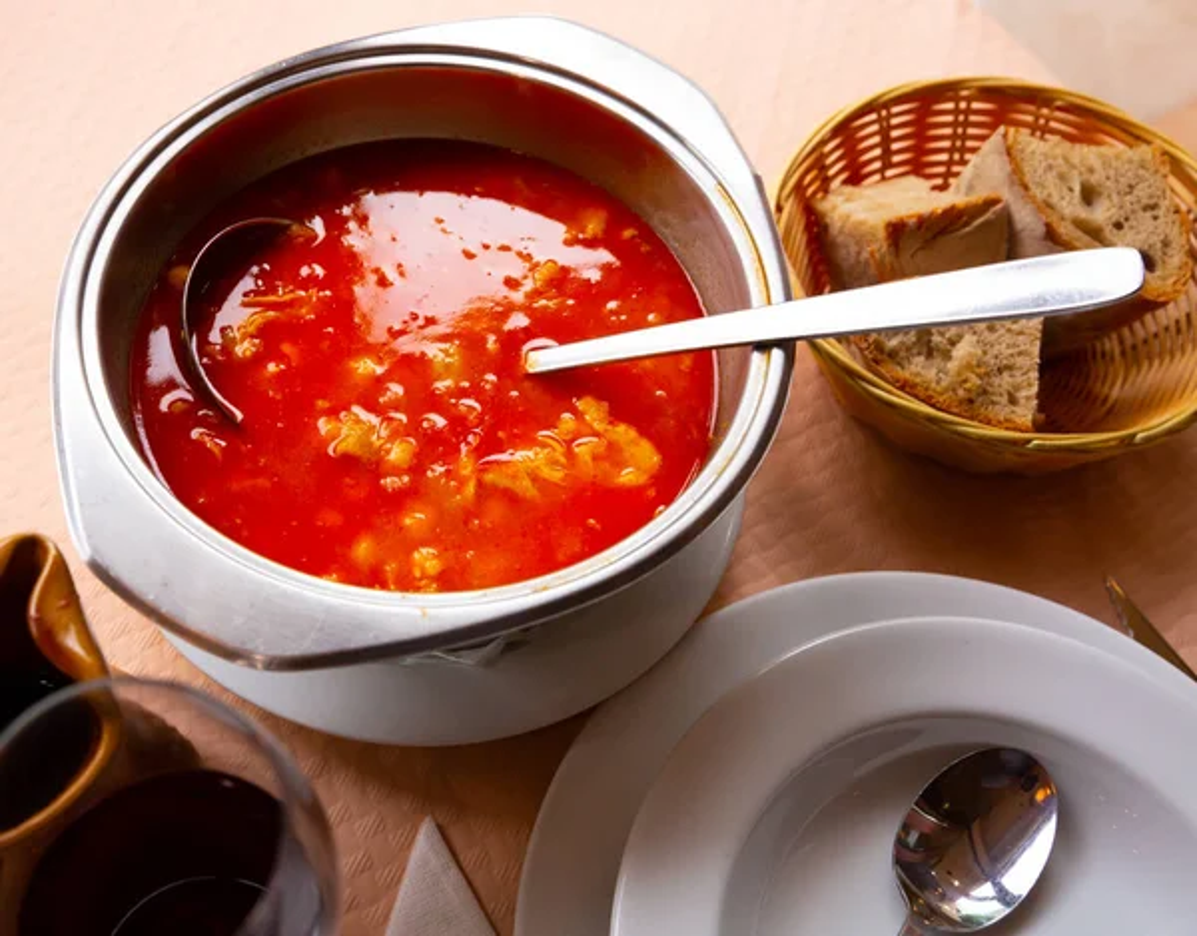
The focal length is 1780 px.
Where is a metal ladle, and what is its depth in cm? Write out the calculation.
Position in the image: (773, 322)
Endpoints: (182, 314), (1140, 282)
Size in the image = sqrt((1140 - 182)^2 + (314 - 282)^2) = 959 px
Real size ≈ 28.0 cm
Distance from the camera = focal length * real size / size in the image = 1780 * 28.0 / 959 = 52.0 cm
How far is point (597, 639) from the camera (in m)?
0.548
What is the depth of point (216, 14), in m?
0.697
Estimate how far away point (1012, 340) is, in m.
0.610
